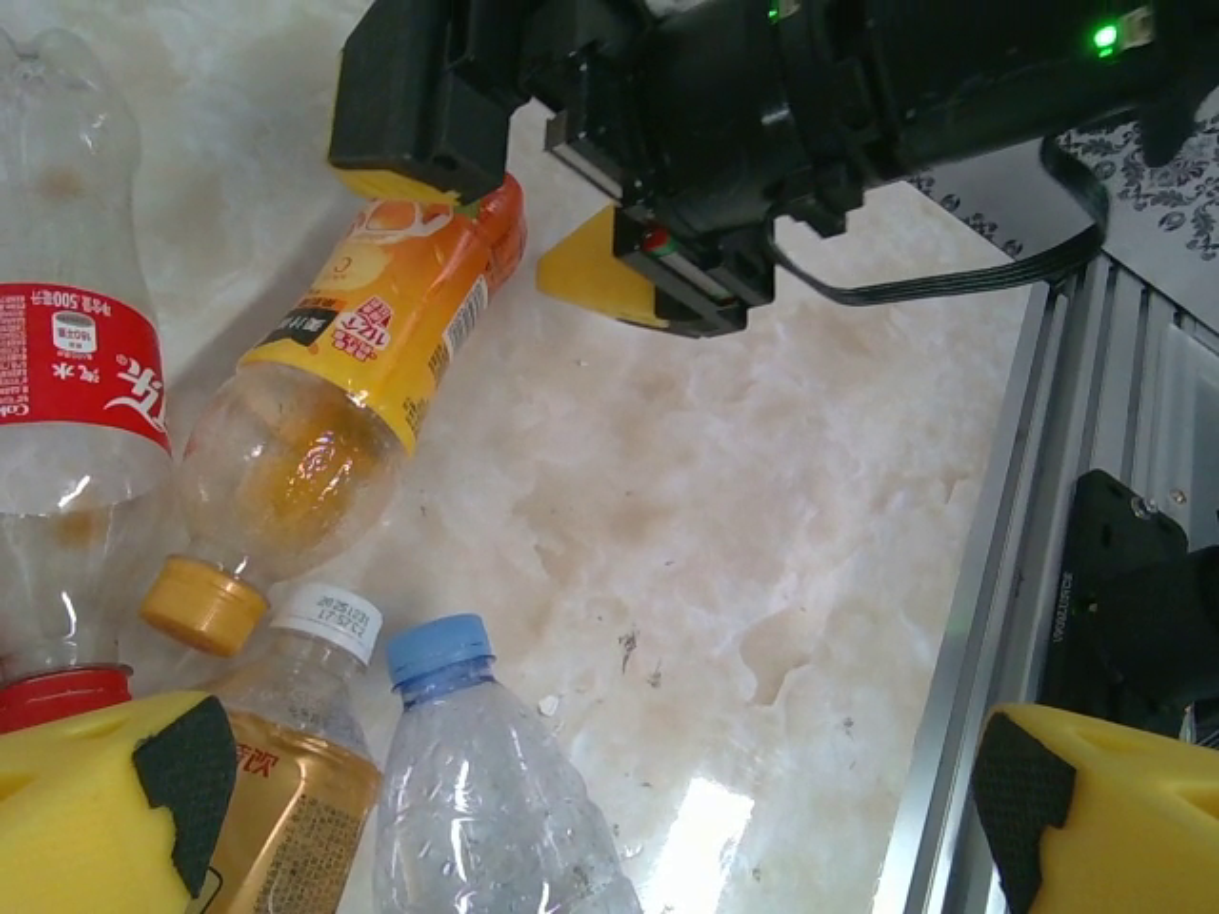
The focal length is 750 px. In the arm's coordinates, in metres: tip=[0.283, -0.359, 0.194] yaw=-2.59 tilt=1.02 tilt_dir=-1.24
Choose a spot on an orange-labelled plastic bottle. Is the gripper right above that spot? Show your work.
Orange-labelled plastic bottle: at (372, 364)
Going straight down, the gripper lands at: (426, 819)
Error right in the image ≈ -0.038 m
Error up in the image ≈ 0.127 m
Image right, in the arm's axes = (cos(yaw), sin(yaw)) = (cos(-2.59), sin(-2.59)) = (-0.852, -0.524)
Image up, in the arm's axes = (-sin(yaw), cos(yaw)) = (0.524, -0.852)
Move = error right × image right + error up × image up = -0.038 × (-0.852, -0.524) + 0.127 × (0.524, -0.852) = (0.099, -0.088) m
Goal = tip + move = (0.283, -0.359) + (0.099, -0.088) = (0.382, -0.447) m
Length of the move = √(0.099² + (-0.088)²) = 0.132 m
Lined up (within 0.02 m)? 0.132 ≥ 0.02, so no
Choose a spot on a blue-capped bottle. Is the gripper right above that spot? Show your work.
Blue-capped bottle: at (486, 781)
Going straight down, the gripper lands at: (426, 819)
Error right in the image ≈ 0.016 m
Error up in the image ≈ 0.010 m
Image right, in the arm's axes = (cos(yaw), sin(yaw)) = (cos(-2.59), sin(-2.59)) = (-0.852, -0.524)
Image up, in the arm's axes = (-sin(yaw), cos(yaw)) = (0.524, -0.852)
Move = error right × image right + error up × image up = 0.016 × (-0.852, -0.524) + 0.010 × (0.524, -0.852) = (-0.008, -0.017) m
Goal = tip + move = (0.283, -0.359) + (-0.008, -0.017) = (0.275, -0.376) m
Length of the move = √((-0.008)² + (-0.017)²) = 0.019 m
Lined up (within 0.02 m)? 0.019 < 0.02, so yes
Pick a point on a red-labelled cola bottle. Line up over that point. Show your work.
Red-labelled cola bottle: at (77, 400)
Going straight down, the gripper lands at: (426, 819)
Error right in the image ≈ -0.113 m
Error up in the image ≈ 0.097 m
Image right, in the arm's axes = (cos(yaw), sin(yaw)) = (cos(-2.59), sin(-2.59)) = (-0.852, -0.524)
Image up, in the arm's axes = (-sin(yaw), cos(yaw)) = (0.524, -0.852)
Move = error right × image right + error up × image up = -0.113 × (-0.852, -0.524) + 0.097 × (0.524, -0.852) = (0.147, -0.023) m
Goal = tip + move = (0.283, -0.359) + (0.147, -0.023) = (0.430, -0.382) m
Length of the move = √(0.147² + (-0.023)²) = 0.149 m
Lined up already (within 0.02 m)? 0.149 ≥ 0.02, so no
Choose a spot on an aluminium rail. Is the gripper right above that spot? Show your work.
Aluminium rail: at (991, 574)
Going straight down, the gripper lands at: (426, 819)
Error right in the image ≈ 0.268 m
Error up in the image ≈ 0.123 m
Image right, in the arm's axes = (cos(yaw), sin(yaw)) = (cos(-2.59), sin(-2.59)) = (-0.852, -0.524)
Image up, in the arm's axes = (-sin(yaw), cos(yaw)) = (0.524, -0.852)
Move = error right × image right + error up × image up = 0.268 × (-0.852, -0.524) + 0.123 × (0.524, -0.852) = (-0.164, -0.245) m
Goal = tip + move = (0.283, -0.359) + (-0.164, -0.245) = (0.119, -0.604) m
Length of the move = √((-0.164)² + (-0.245)²) = 0.295 m
Lined up (within 0.02 m)? 0.295 ≥ 0.02, so no
